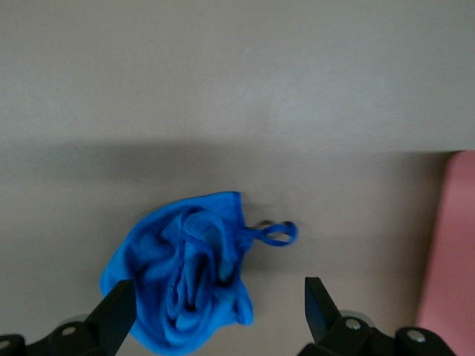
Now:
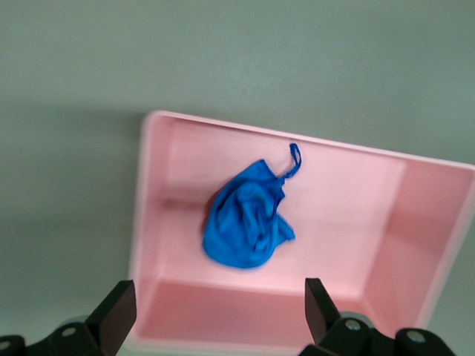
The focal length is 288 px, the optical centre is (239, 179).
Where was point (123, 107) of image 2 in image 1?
[390, 145]
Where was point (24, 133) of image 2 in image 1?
[246, 196]
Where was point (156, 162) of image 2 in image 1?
out of view
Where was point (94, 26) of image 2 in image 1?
[359, 32]
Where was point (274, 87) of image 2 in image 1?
out of view
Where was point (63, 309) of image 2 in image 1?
out of view
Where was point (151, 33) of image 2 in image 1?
[439, 33]
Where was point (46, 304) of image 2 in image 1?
out of view
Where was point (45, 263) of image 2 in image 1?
out of view
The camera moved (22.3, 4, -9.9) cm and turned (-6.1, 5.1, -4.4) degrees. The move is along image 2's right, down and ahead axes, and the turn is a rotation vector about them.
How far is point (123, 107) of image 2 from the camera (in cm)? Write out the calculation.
Match in image 1: (390, 145)
Lens distortion: small
Without the rotation = (390, 145) rotated by (6.1, -5.1, 4.4) degrees = (364, 126)
Shift in x = 364 − 123 = 241 px
Pixels from centre = 364 − 239 = 125 px
Depth = (focal length × move right − pixels from centre × move ahead) / shift = (288 × 22.3 − 125 × (-9.9)) / 241 = (6422.4 − (-1237.5)) / 241 = 7659.9 / 241 = 31.8 cm
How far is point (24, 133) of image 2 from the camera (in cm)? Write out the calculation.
Match in image 1: (246, 196)
Lens distortion: small
Without the rotation = (246, 196) rotated by (6.1, -5.1, 4.4) degrees = (220, 165)
Shift in x = 220 − 24 = 196 px
Pixels from centre = 220 − 239 = -19 px
Depth = (focal length × move right − pixels from centre × move ahead) / shift = (288 × 22.3 − (-19) × (-9.9)) / 196 = (6422.4 − 188.1) / 196 = 6234.3 / 196 = 31.8 cm
